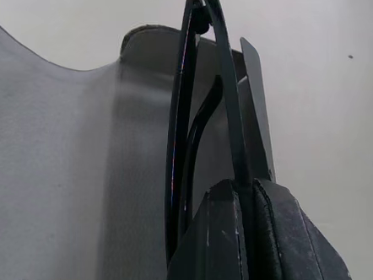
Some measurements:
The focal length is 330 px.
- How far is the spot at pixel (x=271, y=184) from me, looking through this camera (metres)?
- 0.083 m
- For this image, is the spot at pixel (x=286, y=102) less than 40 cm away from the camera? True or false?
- true
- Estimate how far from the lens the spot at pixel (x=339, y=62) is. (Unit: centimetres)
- 18.3 cm
